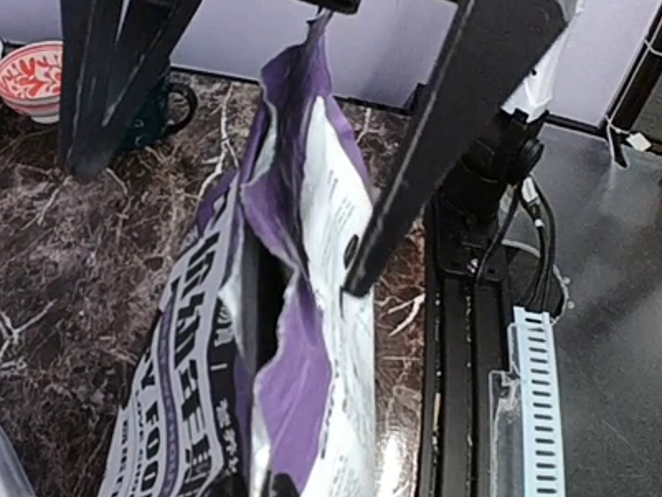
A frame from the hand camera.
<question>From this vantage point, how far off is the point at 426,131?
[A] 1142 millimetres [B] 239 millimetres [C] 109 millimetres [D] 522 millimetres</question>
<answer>C</answer>
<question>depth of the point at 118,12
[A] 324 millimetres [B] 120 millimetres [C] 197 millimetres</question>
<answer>B</answer>
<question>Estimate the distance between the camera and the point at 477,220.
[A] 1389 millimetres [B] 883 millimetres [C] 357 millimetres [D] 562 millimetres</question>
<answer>D</answer>
